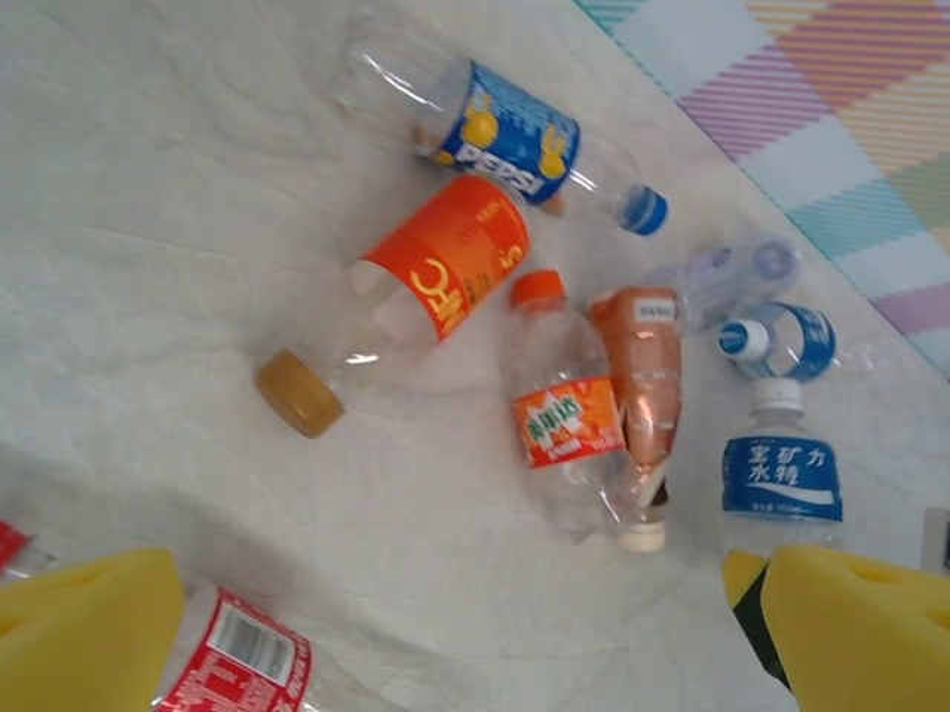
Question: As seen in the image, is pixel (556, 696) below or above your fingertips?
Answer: below

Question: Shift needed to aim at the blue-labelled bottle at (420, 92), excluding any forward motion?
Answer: left: 2.3 centimetres, up: 6.4 centimetres

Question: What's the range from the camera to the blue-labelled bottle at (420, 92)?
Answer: ~29.4 centimetres

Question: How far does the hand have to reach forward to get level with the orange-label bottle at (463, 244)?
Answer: ~20.7 centimetres

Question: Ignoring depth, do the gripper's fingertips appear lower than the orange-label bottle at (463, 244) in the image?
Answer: yes

